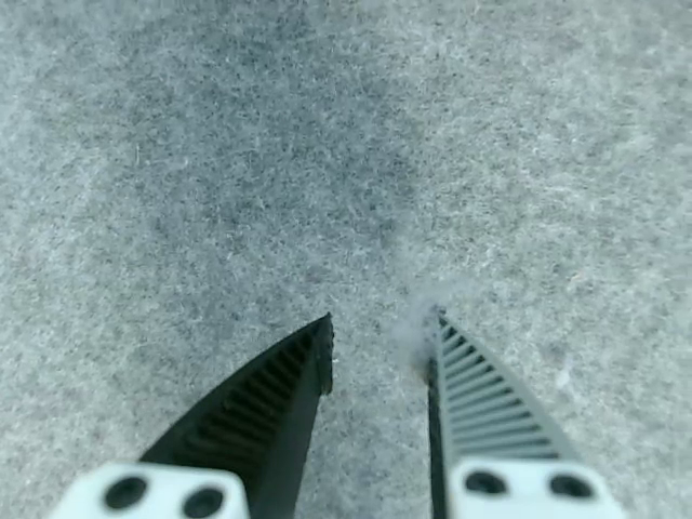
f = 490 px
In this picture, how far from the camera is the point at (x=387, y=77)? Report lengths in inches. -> 6.4 in
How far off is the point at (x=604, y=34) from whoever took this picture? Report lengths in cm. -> 15.7 cm
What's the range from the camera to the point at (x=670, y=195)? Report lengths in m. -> 0.155 m
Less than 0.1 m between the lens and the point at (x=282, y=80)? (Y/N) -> N
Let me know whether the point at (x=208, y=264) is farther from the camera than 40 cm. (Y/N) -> N
